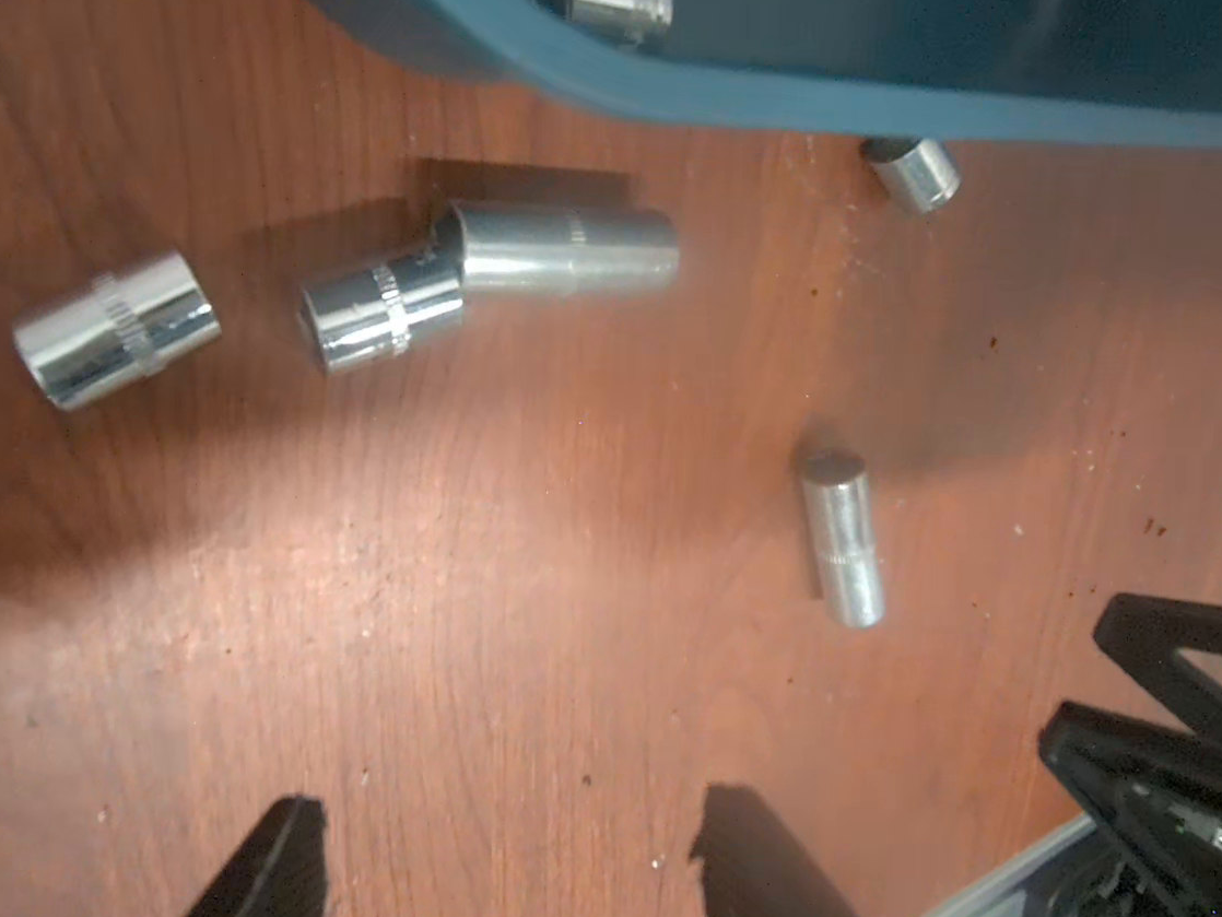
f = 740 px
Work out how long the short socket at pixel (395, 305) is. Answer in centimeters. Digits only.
2.6

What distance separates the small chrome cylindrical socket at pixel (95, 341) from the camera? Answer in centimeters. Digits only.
10.4

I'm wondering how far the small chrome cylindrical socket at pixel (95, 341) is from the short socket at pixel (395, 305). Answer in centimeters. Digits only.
4.4

